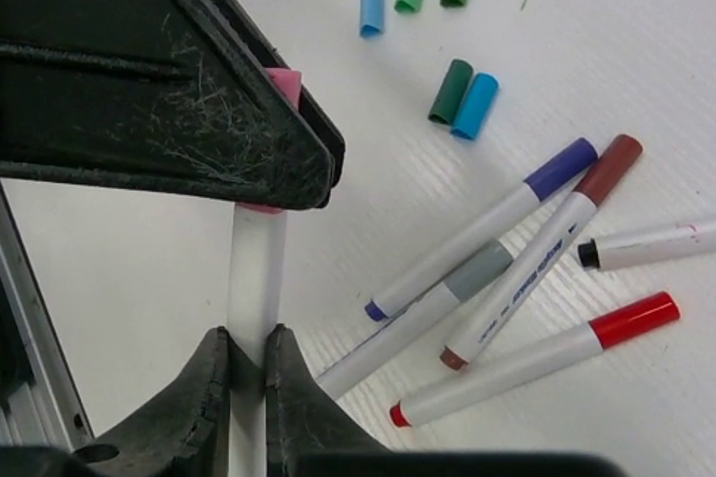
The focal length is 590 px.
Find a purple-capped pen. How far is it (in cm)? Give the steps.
Location: (580, 154)
Edge pixels: (369, 316), (592, 146)
Apparent size = sqrt((592 - 369)^2 + (316 - 146)^2) = 280 px
Physical size ≈ 12.1 cm
Depth = focal length * physical size / apparent size = 590 * 12.1 / 280 = 25.5 cm
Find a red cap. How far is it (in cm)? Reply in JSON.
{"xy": [651, 312], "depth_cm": 22.1}
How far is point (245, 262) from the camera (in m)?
0.13
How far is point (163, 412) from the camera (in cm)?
9.0
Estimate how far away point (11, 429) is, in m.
0.39
